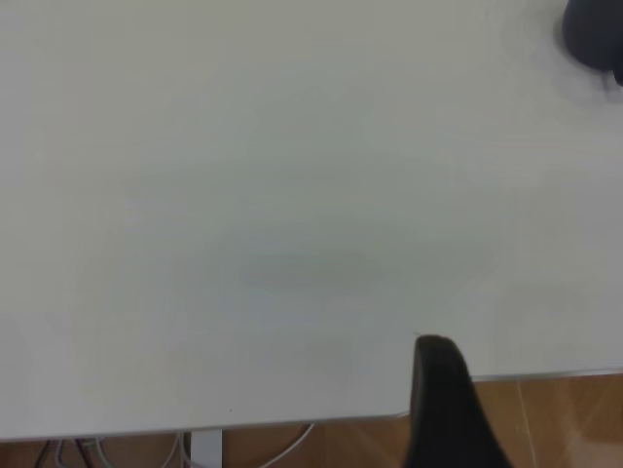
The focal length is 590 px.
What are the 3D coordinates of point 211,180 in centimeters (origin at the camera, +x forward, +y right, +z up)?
(48.2, -8.6, 4.9)

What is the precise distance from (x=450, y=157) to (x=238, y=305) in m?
0.214

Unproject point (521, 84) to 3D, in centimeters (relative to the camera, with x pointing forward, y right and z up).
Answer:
(53.1, 17.9, 13.9)

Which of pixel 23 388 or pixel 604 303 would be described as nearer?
pixel 23 388

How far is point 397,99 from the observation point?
0.520 metres

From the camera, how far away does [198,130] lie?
0.502 m

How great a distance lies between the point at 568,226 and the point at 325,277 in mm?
196

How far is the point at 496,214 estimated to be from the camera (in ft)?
1.562

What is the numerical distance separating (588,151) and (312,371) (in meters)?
0.296

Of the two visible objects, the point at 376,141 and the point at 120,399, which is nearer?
the point at 120,399

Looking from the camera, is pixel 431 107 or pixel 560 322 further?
pixel 431 107

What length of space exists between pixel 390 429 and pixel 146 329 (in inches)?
29.45

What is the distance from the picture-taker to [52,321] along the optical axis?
0.432m

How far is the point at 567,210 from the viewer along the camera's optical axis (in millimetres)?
480

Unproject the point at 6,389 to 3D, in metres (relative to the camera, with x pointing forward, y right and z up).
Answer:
(0.411, -0.213, -0.101)

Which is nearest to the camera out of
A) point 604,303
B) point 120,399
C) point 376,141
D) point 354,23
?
point 120,399

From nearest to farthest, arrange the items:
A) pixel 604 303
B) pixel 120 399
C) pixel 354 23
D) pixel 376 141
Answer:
pixel 120 399 < pixel 604 303 < pixel 376 141 < pixel 354 23

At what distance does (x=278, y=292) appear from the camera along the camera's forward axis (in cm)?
44.5

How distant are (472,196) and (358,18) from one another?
0.207 meters

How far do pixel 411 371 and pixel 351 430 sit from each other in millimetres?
698

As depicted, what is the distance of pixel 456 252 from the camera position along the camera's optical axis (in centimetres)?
46.2

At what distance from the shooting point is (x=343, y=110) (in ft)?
1.688

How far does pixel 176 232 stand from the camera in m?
0.463
